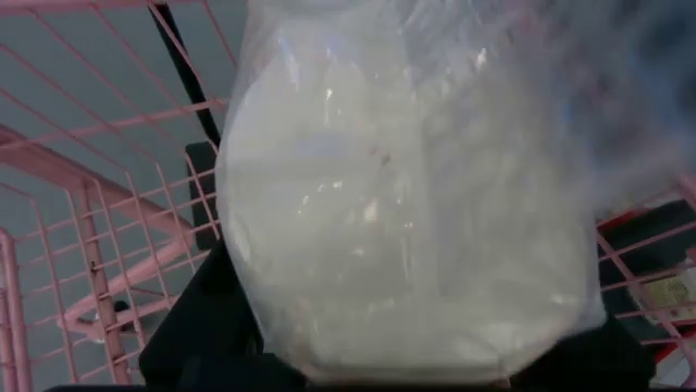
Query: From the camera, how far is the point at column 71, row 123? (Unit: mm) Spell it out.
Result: nine hundred seventy-five millimetres
